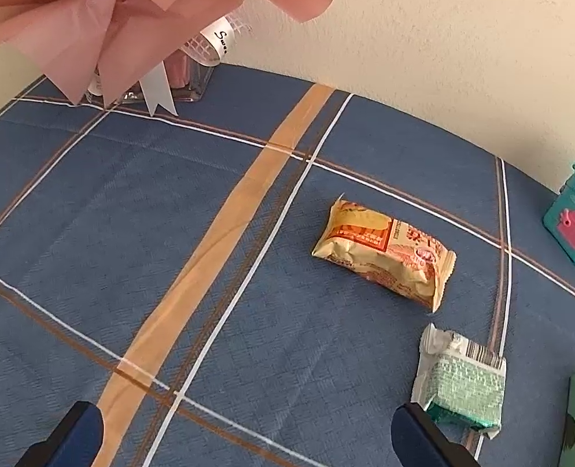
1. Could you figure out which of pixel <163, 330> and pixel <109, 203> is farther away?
pixel <109, 203>
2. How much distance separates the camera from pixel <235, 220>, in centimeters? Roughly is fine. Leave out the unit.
27
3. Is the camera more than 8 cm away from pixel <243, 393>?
Yes
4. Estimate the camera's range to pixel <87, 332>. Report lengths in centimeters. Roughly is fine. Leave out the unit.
20
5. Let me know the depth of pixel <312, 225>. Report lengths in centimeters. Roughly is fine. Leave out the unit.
27
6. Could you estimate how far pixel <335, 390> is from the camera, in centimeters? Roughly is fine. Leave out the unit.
20
